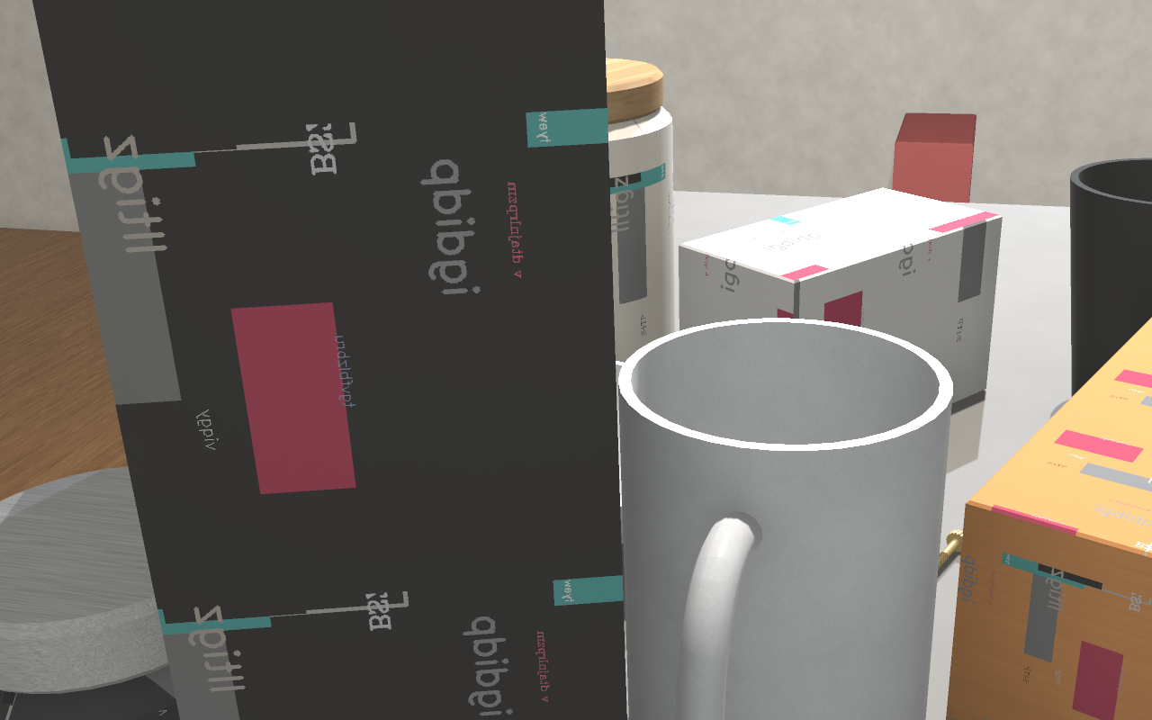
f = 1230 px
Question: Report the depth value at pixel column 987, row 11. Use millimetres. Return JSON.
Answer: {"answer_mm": 2771}

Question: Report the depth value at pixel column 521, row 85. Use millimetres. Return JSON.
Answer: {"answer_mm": 125}

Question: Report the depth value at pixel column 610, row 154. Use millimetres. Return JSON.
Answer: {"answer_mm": 477}

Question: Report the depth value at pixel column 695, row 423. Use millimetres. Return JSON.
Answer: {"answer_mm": 333}

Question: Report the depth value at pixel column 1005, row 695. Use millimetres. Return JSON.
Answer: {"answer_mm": 319}

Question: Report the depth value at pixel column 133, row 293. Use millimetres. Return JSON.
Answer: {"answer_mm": 131}

